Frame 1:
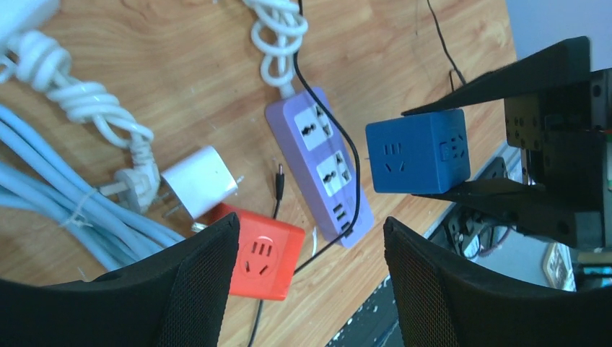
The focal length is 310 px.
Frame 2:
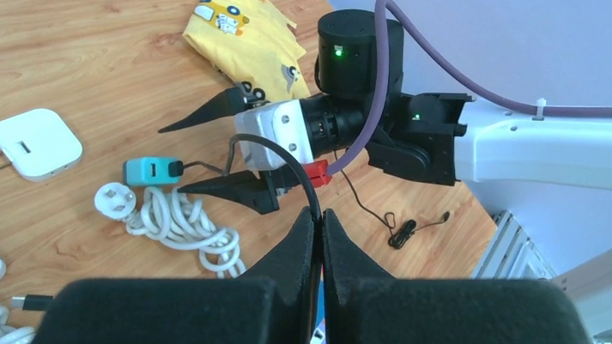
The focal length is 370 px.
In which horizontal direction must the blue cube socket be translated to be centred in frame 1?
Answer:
left
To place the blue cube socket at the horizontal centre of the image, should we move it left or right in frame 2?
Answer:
right
